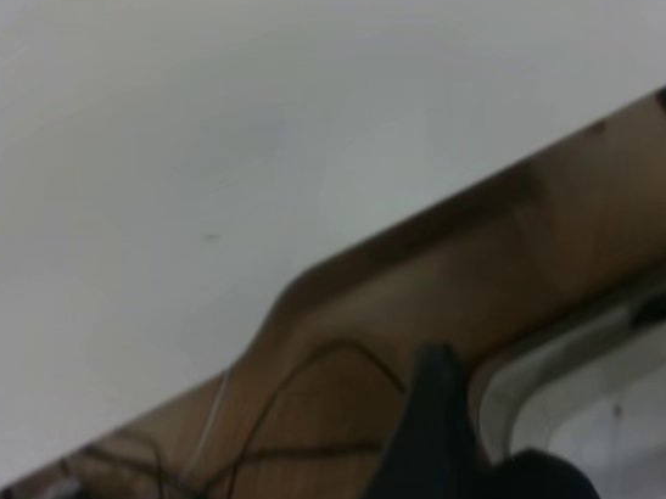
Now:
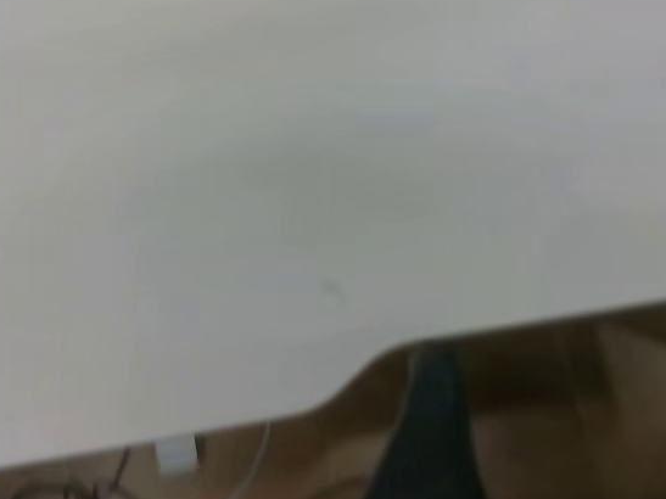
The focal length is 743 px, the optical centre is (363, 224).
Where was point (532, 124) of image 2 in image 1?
[358, 2]
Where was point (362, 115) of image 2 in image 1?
[170, 39]
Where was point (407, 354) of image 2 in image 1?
[293, 288]
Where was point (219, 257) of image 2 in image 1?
[61, 245]
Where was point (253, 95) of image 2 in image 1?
[38, 49]
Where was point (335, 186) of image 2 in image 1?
[165, 130]
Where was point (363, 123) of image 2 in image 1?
[174, 49]
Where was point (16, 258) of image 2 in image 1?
out of view
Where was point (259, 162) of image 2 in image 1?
[71, 126]
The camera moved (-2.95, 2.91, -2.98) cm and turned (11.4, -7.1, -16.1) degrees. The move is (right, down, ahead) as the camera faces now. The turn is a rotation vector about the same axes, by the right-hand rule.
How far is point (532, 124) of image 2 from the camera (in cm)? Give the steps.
Match in image 1: (358, 2)
Lens distortion: small
Without the rotation = (358, 2) rotated by (-11.4, 7.1, 16.1) degrees = (488, 172)
Parallax in y = 172 - 124 = 48 px
Pixels from centre = 172 - 224 = -52 px
Depth = (focal length · move down - pixels from centre · move ahead) / parallax = (743 · 2.91 - (-52) · (-2.98)) / 48 = (2162.13 - 154.96) / 48 = 2007.17 / 48 = 41.8 cm
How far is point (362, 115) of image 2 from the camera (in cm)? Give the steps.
Match in image 1: (170, 39)
Lens distortion: small
Without the rotation = (170, 39) rotated by (-11.4, 7.1, 16.1) degrees = (305, 160)
Parallax in x = 305 - 362 = -57 px
Pixels from centre = 305 - 363 = -58 px
Depth = (focal length · move right - pixels from centre · move ahead) / parallax = (743 · (-2.95) - (-58) · (-2.98)) / (-57) = (-2191.85 - 172.84) / (-57) = -2364.69 / (-57) = 41.5 cm
